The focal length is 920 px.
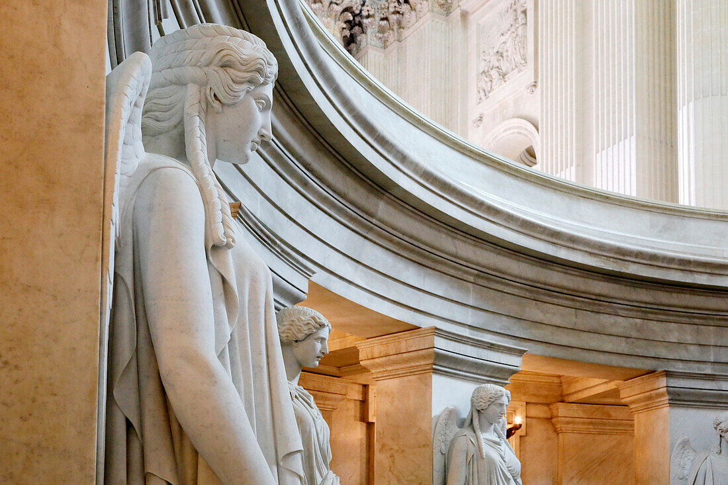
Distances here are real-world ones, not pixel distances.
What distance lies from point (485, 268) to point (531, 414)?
3815 millimetres

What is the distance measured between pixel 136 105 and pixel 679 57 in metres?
13.4

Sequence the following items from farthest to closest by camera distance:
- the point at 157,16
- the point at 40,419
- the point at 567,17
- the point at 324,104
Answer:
the point at 567,17, the point at 324,104, the point at 157,16, the point at 40,419

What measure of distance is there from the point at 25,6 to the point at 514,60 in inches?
739

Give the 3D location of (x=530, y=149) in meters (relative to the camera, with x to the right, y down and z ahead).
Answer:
(3.85, -2.14, 21.23)

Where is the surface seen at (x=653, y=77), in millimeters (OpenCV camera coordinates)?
(4707, -2679, 14922)

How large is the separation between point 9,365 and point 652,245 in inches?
357

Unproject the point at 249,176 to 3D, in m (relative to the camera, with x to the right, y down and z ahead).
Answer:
(-0.75, -0.43, 5.99)

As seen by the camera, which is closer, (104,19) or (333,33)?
(104,19)

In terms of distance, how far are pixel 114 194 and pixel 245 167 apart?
3.76 m

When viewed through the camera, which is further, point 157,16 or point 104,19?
point 157,16

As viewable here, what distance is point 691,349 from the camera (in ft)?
33.4

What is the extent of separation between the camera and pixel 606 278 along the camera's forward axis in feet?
32.2

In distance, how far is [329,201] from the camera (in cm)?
719

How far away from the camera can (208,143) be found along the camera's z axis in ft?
8.84

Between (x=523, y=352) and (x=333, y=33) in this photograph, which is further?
(x=333, y=33)

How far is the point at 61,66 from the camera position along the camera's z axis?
217 cm

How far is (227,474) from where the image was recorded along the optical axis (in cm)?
222

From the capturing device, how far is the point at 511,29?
2053 cm

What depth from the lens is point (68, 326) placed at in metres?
2.04

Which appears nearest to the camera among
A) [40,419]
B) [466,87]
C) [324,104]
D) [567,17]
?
[40,419]

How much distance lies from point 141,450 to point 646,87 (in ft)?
45.8

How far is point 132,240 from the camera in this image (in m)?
2.34
